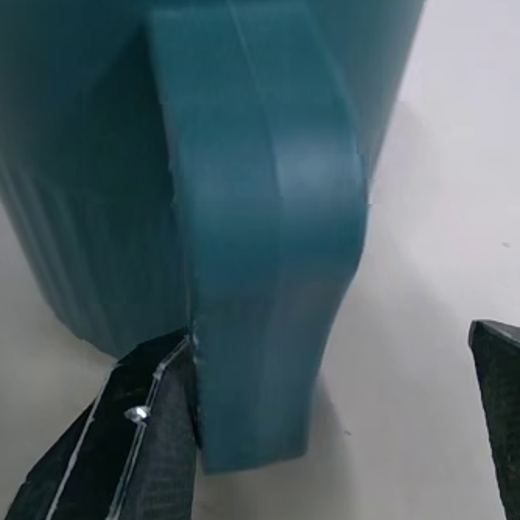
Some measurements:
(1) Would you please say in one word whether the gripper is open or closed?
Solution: Open
(2) Camera-to-handle at (259,217) range? (in millimeters) Just the number.
Solution: 61
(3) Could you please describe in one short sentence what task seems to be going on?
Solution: The gripper seems to be getting ready to grasp a teal container by its handle.
(4) Measure the width of the handle at (259,217) from the image. (in millimeters) Just the number.
Solution: 19
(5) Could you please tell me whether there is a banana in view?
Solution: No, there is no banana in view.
